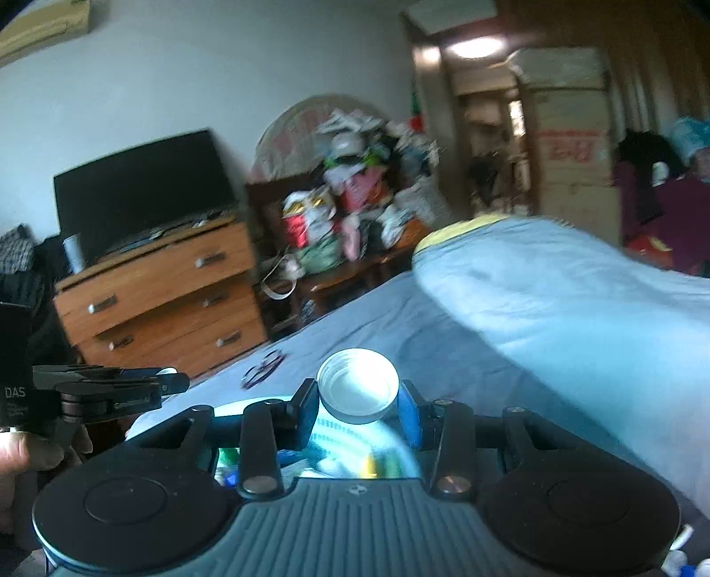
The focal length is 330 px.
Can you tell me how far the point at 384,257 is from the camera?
1.802 meters

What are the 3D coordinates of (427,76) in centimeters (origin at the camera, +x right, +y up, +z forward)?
(53.4, 177.2, 202.5)

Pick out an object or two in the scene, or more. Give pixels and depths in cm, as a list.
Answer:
- dresser (164, 302): 110.8 cm

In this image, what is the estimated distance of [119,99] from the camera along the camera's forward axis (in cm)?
112.9

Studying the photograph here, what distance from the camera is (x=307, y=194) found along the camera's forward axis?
1.621m

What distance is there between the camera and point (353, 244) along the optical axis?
5.913 feet

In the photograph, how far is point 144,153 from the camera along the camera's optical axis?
128.2 cm

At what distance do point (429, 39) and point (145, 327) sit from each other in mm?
2905

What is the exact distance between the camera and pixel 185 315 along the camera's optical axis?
1256mm

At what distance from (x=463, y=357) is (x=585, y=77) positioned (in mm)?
1507

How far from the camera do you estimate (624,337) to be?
15.49 inches

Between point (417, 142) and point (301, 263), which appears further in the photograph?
point (417, 142)

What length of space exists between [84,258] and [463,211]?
2512 mm

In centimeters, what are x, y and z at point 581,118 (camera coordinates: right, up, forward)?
(109.3, 92.8, 113.1)

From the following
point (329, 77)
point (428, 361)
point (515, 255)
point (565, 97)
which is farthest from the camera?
point (329, 77)

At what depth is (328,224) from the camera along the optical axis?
1709mm

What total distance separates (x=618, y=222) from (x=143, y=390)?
1.701 meters

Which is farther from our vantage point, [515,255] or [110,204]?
[110,204]
